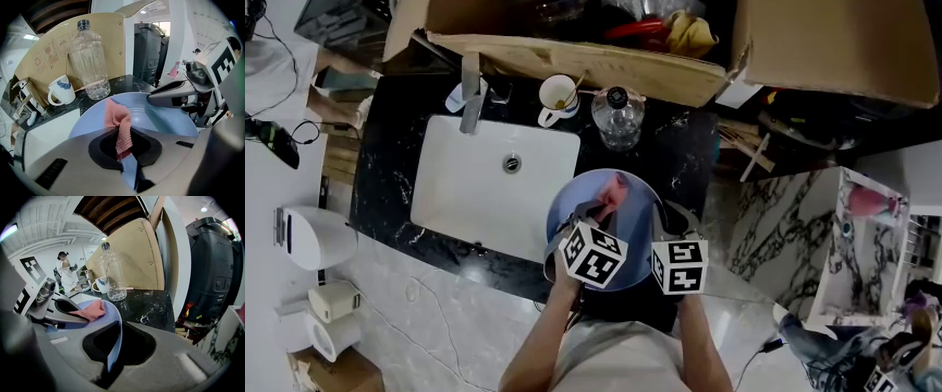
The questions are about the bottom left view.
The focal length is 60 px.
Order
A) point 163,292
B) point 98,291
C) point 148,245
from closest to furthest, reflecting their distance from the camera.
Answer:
point 148,245
point 163,292
point 98,291

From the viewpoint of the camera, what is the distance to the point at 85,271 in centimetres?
38.9

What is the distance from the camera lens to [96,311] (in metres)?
0.151

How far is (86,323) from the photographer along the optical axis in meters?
0.128

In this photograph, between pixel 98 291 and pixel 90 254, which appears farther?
pixel 90 254

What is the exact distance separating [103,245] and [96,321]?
25.7 cm

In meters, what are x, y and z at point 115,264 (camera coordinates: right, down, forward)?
(-0.020, -0.098, 0.183)

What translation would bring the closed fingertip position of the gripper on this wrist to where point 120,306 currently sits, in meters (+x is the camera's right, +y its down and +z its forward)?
(0.002, -0.006, 0.094)

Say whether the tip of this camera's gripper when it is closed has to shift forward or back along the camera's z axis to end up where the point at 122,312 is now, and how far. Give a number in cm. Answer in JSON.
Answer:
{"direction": "forward", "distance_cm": 6.7}

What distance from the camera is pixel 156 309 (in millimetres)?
148

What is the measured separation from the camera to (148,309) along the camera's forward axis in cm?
15.7

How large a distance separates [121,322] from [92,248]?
3.553 metres

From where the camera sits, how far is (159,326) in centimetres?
10.4

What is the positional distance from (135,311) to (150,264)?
18.0 cm

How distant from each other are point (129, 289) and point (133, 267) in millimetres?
116

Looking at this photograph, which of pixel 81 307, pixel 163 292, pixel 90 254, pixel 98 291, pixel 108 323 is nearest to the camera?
pixel 108 323

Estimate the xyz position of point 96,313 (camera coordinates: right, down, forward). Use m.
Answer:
(-0.068, 0.055, 0.152)

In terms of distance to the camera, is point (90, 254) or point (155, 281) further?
point (90, 254)

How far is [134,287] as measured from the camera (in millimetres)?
297

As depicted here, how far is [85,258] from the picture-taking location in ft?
7.239

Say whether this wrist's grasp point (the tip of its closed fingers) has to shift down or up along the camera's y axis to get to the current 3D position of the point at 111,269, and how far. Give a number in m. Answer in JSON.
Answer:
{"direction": "up", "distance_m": 0.133}

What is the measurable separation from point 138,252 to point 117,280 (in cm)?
13.6

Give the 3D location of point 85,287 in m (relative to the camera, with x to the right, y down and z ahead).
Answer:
(-0.357, -0.060, 0.525)

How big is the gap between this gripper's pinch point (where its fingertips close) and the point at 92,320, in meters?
0.089

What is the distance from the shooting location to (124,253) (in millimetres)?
216

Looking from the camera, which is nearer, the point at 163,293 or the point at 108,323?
the point at 108,323

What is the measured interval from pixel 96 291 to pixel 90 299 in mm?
86
